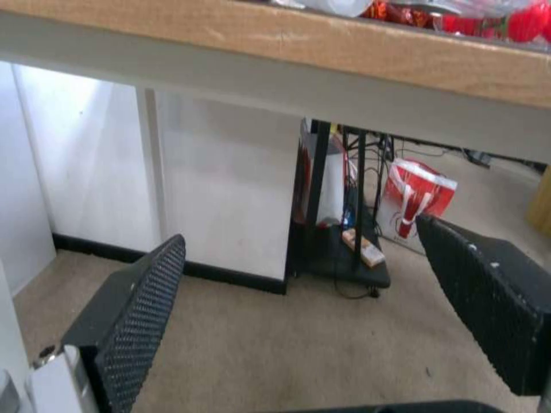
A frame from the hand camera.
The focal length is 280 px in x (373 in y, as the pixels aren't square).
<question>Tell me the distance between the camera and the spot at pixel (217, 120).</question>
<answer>Estimated at 844 millimeters.</answer>
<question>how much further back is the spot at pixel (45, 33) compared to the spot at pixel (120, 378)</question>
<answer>Estimated 101 millimeters.</answer>
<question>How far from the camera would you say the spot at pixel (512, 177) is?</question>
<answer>Roughly 2417 millimeters.</answer>
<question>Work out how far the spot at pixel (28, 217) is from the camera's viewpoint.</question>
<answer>924 millimeters, roughly.</answer>
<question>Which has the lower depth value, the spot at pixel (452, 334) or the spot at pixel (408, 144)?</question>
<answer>The spot at pixel (452, 334), I think.</answer>
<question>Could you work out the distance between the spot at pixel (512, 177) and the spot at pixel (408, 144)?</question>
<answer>Estimated: 866 millimeters.</answer>
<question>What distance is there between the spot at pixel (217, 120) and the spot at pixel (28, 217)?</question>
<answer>Somewhere around 692 millimeters.</answer>
